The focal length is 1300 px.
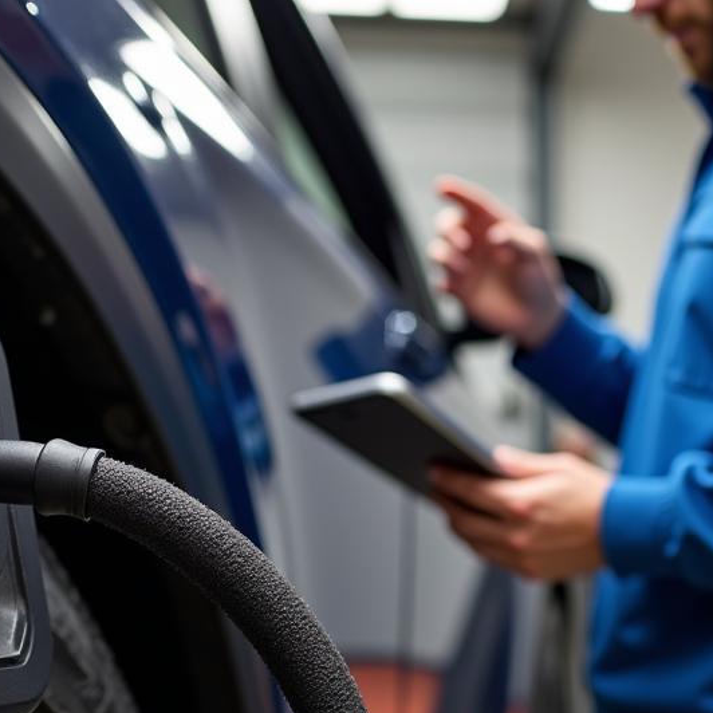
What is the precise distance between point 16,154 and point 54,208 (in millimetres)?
34

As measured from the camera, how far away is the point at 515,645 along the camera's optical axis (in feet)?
5.96

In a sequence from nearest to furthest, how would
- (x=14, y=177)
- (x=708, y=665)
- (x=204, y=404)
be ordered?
1. (x=14, y=177)
2. (x=204, y=404)
3. (x=708, y=665)

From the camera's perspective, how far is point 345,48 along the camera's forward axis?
6580 mm

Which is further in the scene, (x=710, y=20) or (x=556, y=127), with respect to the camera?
(x=556, y=127)

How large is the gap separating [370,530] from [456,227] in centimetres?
53

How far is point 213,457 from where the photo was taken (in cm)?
71

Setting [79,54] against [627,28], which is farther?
[627,28]

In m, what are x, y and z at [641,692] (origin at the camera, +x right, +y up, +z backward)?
(0.24, -0.28, -1.09)

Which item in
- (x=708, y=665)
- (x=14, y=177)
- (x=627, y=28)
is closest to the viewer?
(x=14, y=177)

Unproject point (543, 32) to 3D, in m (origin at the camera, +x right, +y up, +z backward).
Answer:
(0.91, 1.57, -6.40)

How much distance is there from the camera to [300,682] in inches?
16.1

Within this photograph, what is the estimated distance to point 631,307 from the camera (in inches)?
248

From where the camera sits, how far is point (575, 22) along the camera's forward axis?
6.17m

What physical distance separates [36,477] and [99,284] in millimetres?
234

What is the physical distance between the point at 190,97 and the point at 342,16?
236 inches

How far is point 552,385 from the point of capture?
4.91ft

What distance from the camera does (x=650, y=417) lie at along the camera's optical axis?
116 cm

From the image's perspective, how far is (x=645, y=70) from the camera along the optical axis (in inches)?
256

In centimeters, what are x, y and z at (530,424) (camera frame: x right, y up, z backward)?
(84, -33, -628)

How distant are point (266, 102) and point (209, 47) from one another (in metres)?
0.08

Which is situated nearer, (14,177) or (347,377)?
(14,177)

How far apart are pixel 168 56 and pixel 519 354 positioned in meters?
0.79
